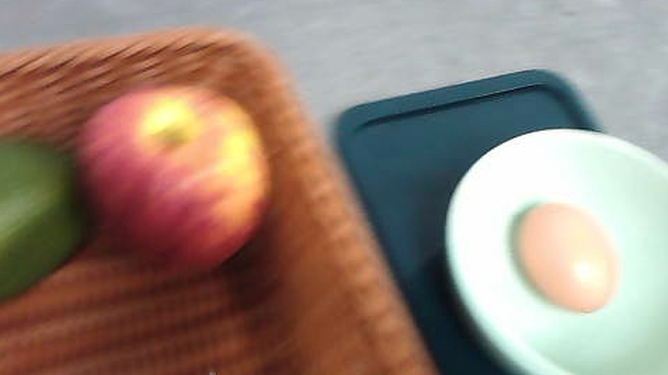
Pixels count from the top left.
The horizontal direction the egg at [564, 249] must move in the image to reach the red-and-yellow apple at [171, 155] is left.
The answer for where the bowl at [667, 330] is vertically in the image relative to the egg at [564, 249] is down.
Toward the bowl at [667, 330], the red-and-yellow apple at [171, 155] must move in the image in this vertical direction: down.
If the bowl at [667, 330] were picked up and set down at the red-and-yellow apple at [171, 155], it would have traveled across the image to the left.
